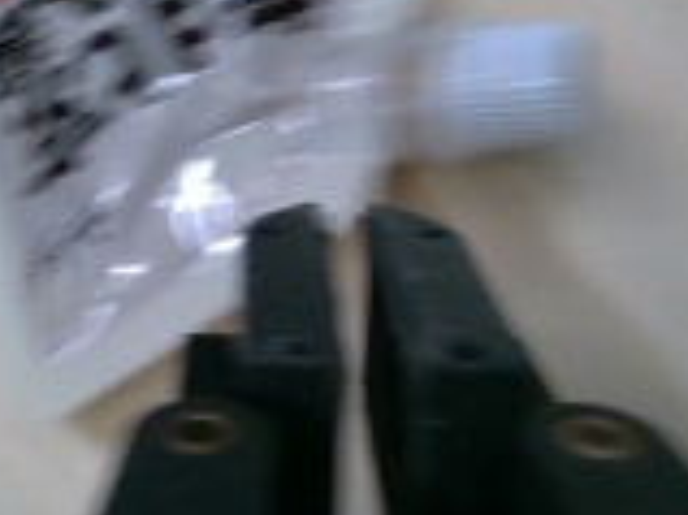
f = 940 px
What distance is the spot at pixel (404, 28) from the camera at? Approx. 14.5 centimeters
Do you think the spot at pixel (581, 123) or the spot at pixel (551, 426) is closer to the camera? The spot at pixel (551, 426)
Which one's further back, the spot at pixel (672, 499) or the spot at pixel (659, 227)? The spot at pixel (659, 227)
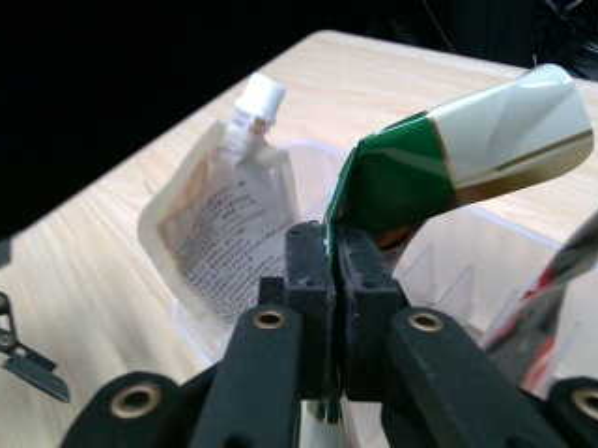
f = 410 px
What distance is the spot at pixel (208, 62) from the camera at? Approx. 113.6 centimeters
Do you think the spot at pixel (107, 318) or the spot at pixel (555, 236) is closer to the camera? The spot at pixel (555, 236)
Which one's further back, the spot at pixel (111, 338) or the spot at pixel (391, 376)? The spot at pixel (111, 338)
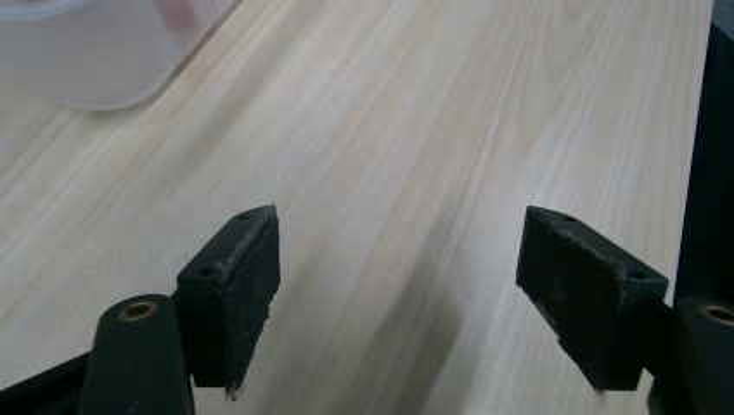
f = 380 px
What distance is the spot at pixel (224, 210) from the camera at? Approx. 12.7 centimeters
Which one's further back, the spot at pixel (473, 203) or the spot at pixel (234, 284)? The spot at pixel (473, 203)
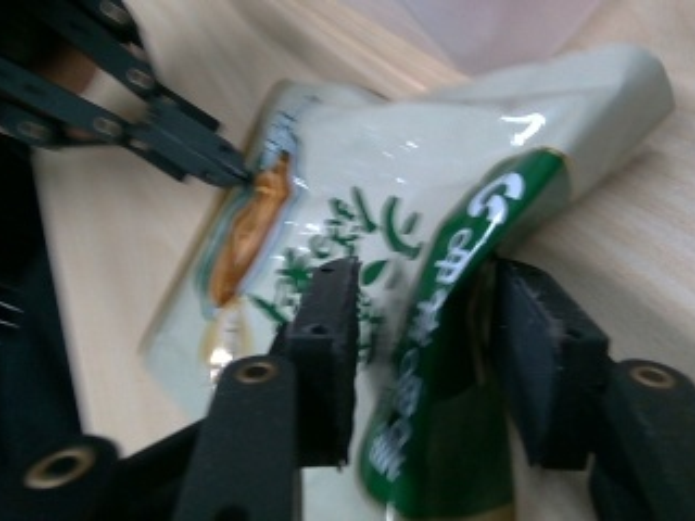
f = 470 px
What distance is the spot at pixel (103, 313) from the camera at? Approx. 22.8 centimeters
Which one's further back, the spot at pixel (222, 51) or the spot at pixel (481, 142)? The spot at pixel (222, 51)
